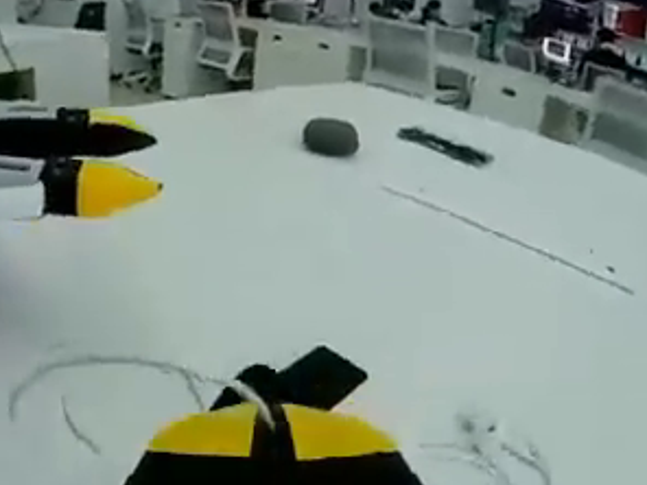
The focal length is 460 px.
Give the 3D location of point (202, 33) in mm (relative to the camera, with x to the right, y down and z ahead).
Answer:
(-934, -1644, 3289)

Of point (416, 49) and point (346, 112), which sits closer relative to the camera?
point (346, 112)

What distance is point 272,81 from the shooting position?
2937 millimetres

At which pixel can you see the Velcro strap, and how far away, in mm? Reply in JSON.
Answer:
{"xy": [313, 376], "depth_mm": 242}

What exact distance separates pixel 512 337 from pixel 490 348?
0.025m

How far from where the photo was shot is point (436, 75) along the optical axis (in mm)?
2374

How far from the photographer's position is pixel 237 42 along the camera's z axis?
3085 millimetres

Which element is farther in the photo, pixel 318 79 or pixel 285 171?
pixel 318 79

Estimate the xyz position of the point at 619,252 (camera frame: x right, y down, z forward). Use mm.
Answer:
(338, 17, 449)

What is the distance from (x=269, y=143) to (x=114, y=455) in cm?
48.5

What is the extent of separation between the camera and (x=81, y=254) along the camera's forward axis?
307 millimetres

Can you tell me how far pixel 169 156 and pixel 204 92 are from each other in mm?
3196

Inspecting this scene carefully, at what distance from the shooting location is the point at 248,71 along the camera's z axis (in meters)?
3.178

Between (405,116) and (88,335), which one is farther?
(405,116)

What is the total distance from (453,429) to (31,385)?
0.219 meters

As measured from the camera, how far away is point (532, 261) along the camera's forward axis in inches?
15.85

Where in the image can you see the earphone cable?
[114, 361]

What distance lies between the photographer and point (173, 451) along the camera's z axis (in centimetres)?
8.3

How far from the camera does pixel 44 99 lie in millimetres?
1737
